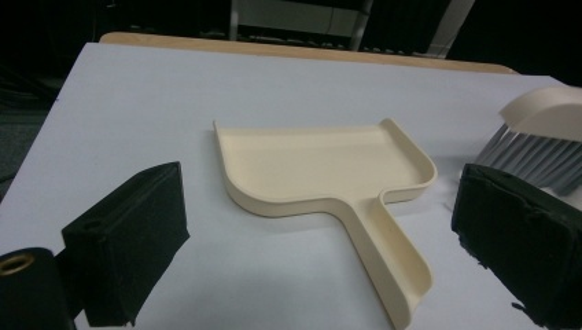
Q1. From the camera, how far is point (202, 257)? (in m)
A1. It's roughly 0.168 m from the lens.

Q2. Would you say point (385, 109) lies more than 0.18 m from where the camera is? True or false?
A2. True.

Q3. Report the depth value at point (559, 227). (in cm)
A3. Approximately 5.9 cm.

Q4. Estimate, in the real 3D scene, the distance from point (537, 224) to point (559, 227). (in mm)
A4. That's roughly 5 mm.

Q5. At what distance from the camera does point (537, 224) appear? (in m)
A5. About 0.063 m from the camera.

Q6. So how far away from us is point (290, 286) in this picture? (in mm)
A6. Close to 165 mm.

